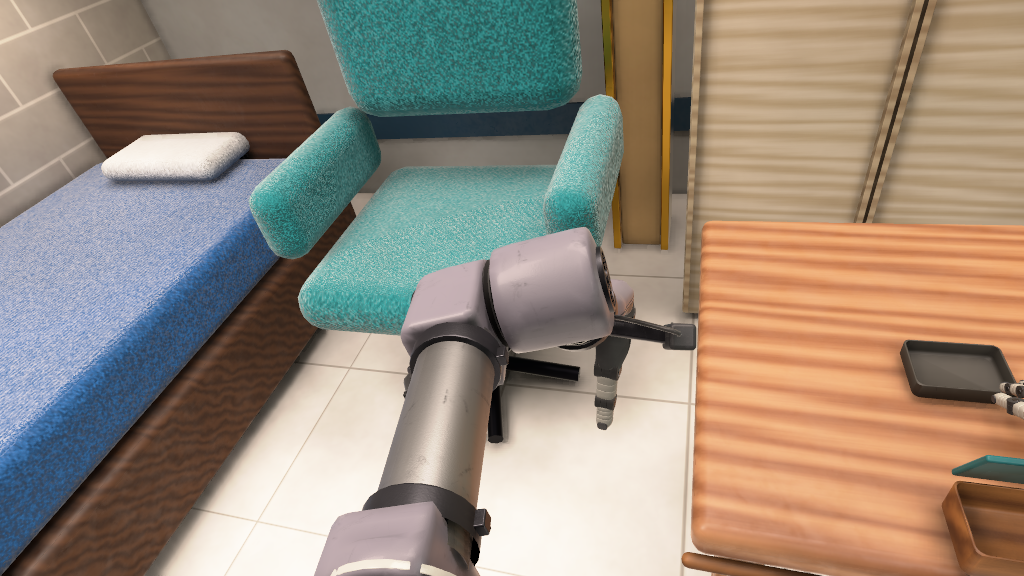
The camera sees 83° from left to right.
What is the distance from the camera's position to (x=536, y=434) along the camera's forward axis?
1777 millimetres

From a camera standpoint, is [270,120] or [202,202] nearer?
[202,202]

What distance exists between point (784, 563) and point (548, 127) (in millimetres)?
2162

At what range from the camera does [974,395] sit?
2.571ft

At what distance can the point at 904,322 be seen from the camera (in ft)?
3.02

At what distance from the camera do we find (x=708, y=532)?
722mm

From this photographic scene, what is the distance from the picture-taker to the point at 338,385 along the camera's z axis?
2070 mm

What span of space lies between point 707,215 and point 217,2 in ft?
7.78

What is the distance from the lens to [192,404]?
1675 mm

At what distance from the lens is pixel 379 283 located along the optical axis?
1.42 m

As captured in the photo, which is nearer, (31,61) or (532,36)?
(532,36)

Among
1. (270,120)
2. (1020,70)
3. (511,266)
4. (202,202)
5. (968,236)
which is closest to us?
(511,266)

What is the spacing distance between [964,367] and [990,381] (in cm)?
3.4

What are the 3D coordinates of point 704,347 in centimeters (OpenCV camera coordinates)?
(31.7, 9.8, 94.9)

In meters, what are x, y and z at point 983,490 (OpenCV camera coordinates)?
(0.545, 0.234, 0.665)

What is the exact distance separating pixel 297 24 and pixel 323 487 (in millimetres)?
2010

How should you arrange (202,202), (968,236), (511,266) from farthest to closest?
(202,202) > (968,236) > (511,266)

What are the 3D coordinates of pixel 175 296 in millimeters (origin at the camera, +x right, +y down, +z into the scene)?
(-971, 25, 1662)

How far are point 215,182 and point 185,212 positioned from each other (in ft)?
0.66

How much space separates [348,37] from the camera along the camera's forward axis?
4.890 ft

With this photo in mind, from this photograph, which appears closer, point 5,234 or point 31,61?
point 5,234

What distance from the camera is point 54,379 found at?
4.699 ft

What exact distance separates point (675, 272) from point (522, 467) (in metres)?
1.01
